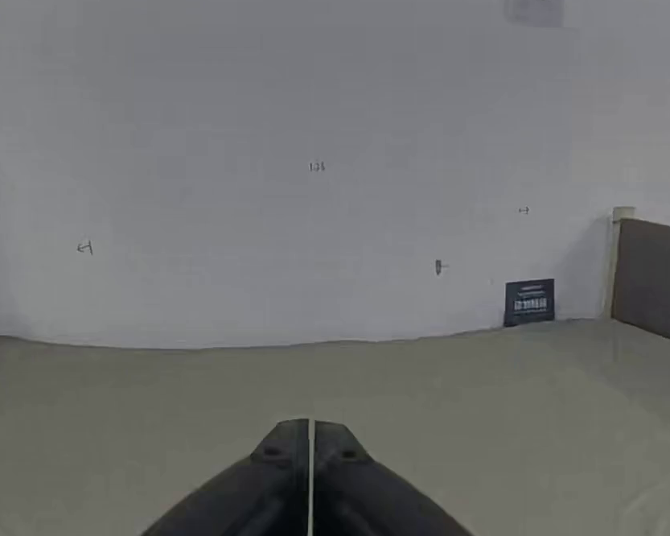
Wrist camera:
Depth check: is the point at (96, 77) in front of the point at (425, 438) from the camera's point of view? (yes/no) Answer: no
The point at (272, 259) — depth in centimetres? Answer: about 118.5 centimetres
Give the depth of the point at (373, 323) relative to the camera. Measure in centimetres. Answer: about 126.2 centimetres
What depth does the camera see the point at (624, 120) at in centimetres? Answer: about 125.6 centimetres
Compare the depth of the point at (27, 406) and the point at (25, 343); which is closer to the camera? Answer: the point at (27, 406)
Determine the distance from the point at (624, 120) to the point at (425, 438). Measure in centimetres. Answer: about 121.7 centimetres
